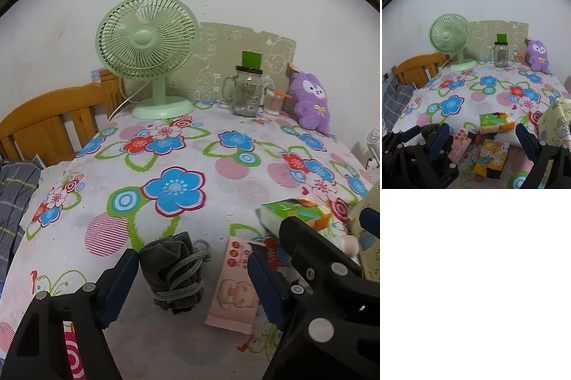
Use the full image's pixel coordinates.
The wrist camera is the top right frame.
direct distance the white pack located at (506, 137)–pixel (446, 65) (millimetres) = 628
the green fan located at (450, 36) distance from lens (millimetres) = 322
the white pack located at (506, 137) depth value (millimetres) = 155
the green-and-orange pack located at (496, 121) depth estimate (millimetres) = 167
front-most of the purple plush located at (538, 56), the yellow cartoon pack located at (493, 156) = yellow cartoon pack
pixel (558, 98) → the green fan located at (450, 36) length (millimetres) = 427
distance from camera to pixel (503, 108) (millimetres) = 237
pixel (448, 112)/pixel (446, 65) closer to camera = pixel (448, 112)
